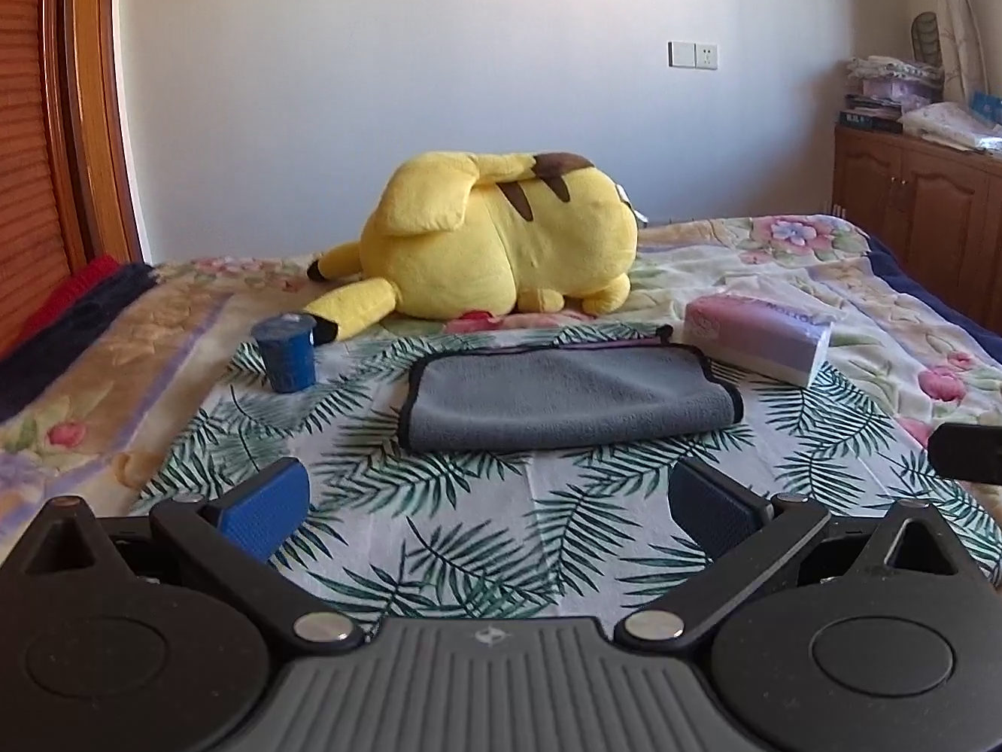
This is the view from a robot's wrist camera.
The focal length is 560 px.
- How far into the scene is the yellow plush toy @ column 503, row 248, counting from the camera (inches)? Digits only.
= 28.6
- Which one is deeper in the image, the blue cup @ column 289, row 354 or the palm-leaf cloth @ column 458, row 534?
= blue cup
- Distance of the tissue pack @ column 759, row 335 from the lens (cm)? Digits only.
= 52.0
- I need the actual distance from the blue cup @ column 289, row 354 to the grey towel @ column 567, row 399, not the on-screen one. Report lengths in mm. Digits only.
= 267
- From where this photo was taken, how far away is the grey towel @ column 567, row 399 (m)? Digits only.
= 0.489
